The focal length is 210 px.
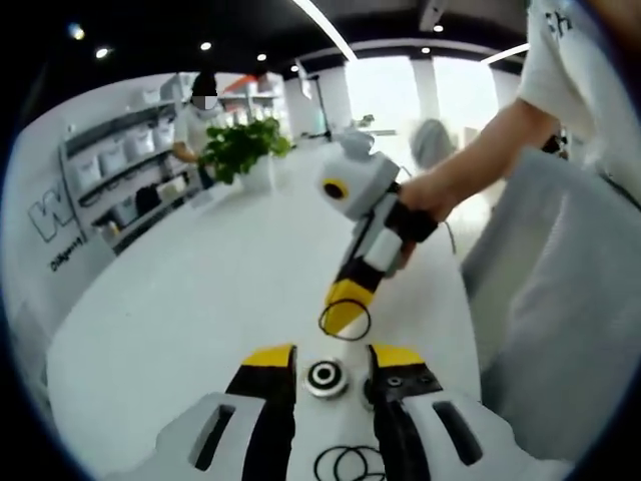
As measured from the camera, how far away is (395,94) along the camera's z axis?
3878 mm

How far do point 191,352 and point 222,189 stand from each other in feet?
3.229

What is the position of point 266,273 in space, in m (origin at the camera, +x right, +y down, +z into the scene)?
(-0.100, 0.044, 0.338)

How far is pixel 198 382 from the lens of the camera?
0.584 feet

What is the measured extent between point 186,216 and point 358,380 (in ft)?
2.955

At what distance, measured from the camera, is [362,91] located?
405.9 cm

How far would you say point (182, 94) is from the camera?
5.253 feet

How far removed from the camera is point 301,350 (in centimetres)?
21.0

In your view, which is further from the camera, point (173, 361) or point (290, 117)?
point (290, 117)

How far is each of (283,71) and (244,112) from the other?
7.134 feet

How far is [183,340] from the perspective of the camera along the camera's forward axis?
234mm

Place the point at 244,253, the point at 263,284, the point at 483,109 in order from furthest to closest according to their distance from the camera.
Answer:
the point at 483,109 > the point at 244,253 > the point at 263,284

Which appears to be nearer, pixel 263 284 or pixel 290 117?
pixel 263 284

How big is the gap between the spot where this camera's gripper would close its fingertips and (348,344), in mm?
103

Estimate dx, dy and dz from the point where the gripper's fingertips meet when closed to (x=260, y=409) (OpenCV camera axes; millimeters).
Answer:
(-26, -4, -62)

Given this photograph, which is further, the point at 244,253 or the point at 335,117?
the point at 335,117

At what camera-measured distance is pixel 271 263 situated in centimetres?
35.8

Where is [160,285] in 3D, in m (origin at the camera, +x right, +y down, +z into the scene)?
(-0.374, 0.087, 0.363)

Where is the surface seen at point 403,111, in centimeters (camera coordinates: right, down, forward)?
(175.4, -312.9, 403.5)

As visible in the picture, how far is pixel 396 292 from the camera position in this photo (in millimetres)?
255

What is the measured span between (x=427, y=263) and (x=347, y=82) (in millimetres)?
5473

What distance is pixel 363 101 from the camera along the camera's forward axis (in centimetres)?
419.1

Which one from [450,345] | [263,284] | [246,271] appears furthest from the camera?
[246,271]

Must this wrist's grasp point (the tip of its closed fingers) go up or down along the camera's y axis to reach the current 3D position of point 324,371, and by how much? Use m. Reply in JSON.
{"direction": "down", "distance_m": 0.053}

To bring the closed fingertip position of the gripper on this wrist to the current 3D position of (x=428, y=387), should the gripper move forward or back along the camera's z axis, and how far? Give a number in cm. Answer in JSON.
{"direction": "back", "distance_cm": 5.3}

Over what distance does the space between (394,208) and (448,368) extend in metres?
0.163

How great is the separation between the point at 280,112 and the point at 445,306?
16.138 ft
